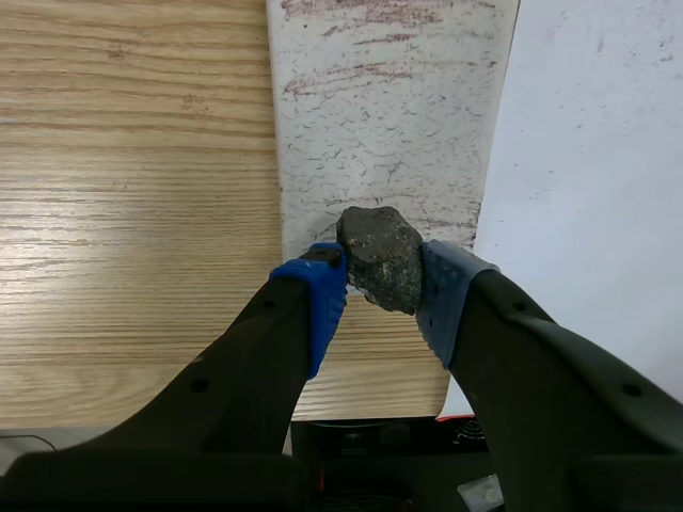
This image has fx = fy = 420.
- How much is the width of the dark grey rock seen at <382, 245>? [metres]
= 0.022
